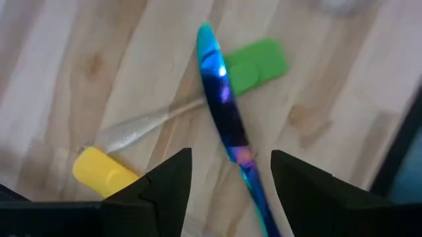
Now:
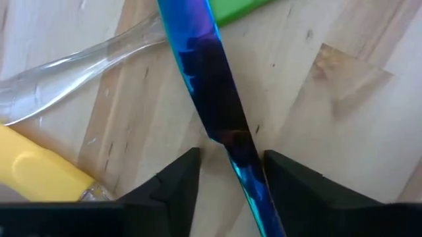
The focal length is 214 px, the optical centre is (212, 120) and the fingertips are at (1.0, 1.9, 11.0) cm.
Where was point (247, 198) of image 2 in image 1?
[251, 199]
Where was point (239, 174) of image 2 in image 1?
[247, 181]
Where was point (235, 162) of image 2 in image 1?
[244, 172]
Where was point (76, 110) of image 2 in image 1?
[146, 144]
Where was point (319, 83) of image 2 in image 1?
[291, 128]
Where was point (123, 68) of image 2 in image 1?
[176, 119]
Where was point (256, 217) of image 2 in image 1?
[257, 212]
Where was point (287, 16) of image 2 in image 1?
[273, 89]
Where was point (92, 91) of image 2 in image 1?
[157, 132]
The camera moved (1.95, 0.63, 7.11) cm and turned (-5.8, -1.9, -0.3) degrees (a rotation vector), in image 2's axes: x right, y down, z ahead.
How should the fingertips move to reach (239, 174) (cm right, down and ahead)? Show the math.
In image 1: (247, 181)
Lens distortion: small
With the camera's turn undone = (247, 181) rotated by (5.8, 1.9, 0.3) degrees = (253, 159)
Disparity in y = 159 - 174 = -15 px
Pixels from centre = 159 - 120 = 39 px
Depth = (focal length * move down - pixels from centre * move ahead) / disparity = (214 * 0.63 - 39 * 7.11) / (-15) = (134.82 - 277.29) / (-15) = -142.47 / (-15) = 9.5 cm
Right of the camera = (x - centre x) * depth / focal length = (239 - 212) * 9.5 / 214 = 1.2 cm
Down from the camera = (y - centre y) * depth / focal length = (174 - 120) * 9.5 / 214 = 2.4 cm
From the fingertips = (right, down, depth) - fingertips = (1.2, 2.4, 9.5) - (1.0, 1.9, 11.0) = (0.2, 0.5, -1.5) cm
Between the fingers? yes
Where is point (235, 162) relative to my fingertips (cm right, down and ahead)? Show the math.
In image 1: (244, 172)
Lens distortion: small
With the camera's turn undone = (244, 172) rotated by (5.8, 1.9, 0.3) degrees = (250, 150)
Disparity in x = 250 - 235 = 15 px
Pixels from centre = 250 - 212 = 38 px
Depth = (focal length * move right - pixels from centre * move ahead) / disparity = (214 * 1.95 - 38 * 7.11) / 15 = (417.3 - 270.18) / 15 = 147.12 / 15 = 9.8 cm
Right of the camera = (x - centre x) * depth / focal length = (235 - 212) * 9.8 / 214 = 1.1 cm
Down from the camera = (y - centre y) * depth / focal length = (162 - 120) * 9.8 / 214 = 1.9 cm
From the fingertips = (right, down, depth) - fingertips = (1.1, 1.9, 9.8) - (1.0, 1.9, 11.0) = (0.1, 0.0, -1.2) cm
Between the fingers? yes
